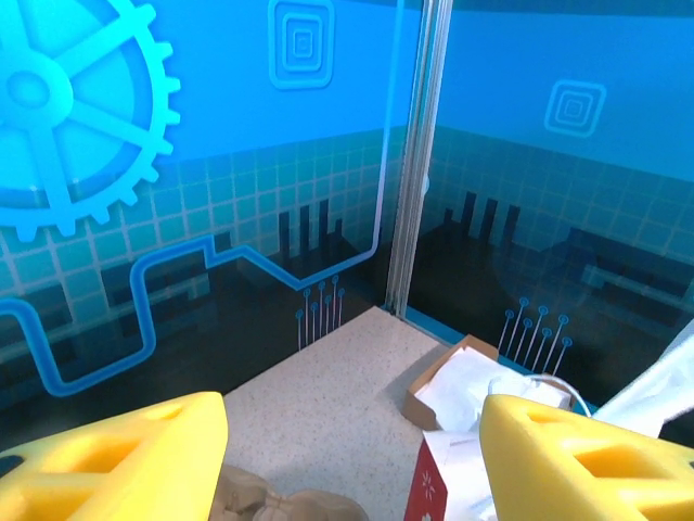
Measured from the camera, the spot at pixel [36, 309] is 454 millimeters away.
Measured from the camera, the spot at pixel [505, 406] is 81 millimeters away.
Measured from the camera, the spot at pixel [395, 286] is 970 millimeters away.
